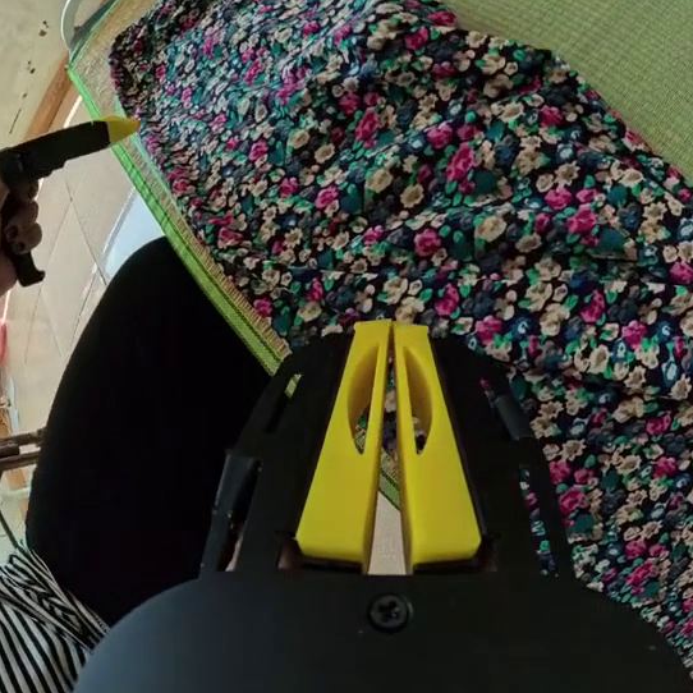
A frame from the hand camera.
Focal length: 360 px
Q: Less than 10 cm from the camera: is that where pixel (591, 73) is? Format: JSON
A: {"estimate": false}
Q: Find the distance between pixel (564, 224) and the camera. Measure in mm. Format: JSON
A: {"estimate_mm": 176}
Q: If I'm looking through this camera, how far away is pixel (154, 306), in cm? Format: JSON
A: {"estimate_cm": 32}
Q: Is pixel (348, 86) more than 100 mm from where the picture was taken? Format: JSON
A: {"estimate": true}
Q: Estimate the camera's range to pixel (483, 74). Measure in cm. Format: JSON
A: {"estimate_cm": 19}
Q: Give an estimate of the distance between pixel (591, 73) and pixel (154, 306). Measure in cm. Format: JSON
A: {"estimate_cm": 40}
